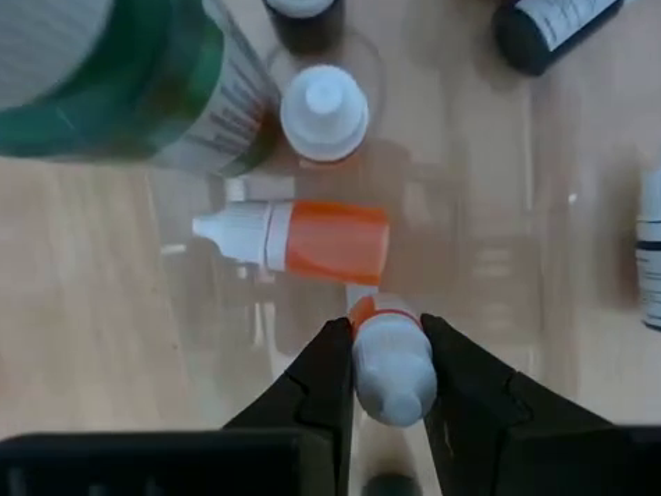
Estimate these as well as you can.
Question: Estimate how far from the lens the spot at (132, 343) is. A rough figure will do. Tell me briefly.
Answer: 13 centimetres.

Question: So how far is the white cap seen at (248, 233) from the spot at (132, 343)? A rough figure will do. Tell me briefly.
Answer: My estimate is 5 centimetres.

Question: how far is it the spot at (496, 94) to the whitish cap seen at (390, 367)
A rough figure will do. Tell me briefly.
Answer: Straight line: 8 centimetres.

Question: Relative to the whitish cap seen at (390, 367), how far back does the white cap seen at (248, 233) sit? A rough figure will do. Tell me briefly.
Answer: Around 4 centimetres, I think.

